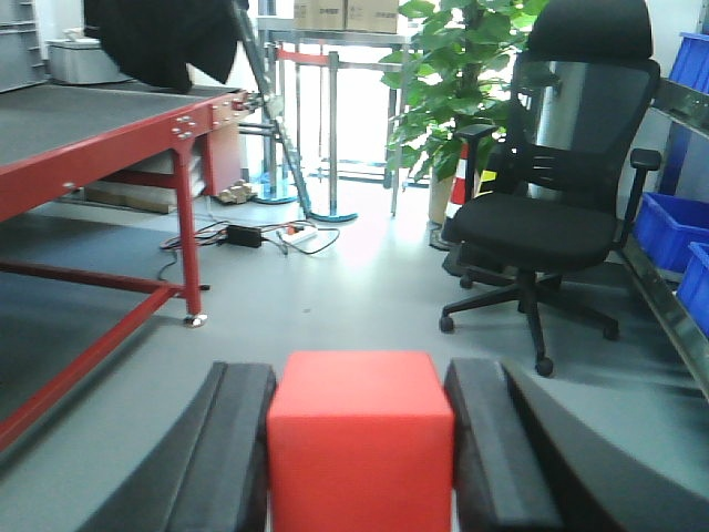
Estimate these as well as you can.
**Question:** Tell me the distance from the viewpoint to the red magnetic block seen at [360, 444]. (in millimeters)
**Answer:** Its depth is about 90 millimeters.

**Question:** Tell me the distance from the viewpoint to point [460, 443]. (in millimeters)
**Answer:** Its depth is about 91 millimeters.

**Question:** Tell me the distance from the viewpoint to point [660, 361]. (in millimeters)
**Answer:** Its depth is about 1863 millimeters.

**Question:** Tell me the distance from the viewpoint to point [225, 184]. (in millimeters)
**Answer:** Its depth is about 2113 millimeters.

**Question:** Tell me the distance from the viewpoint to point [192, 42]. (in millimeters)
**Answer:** Its depth is about 1949 millimeters.

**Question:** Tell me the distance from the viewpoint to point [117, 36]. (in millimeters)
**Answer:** Its depth is about 1898 millimeters.

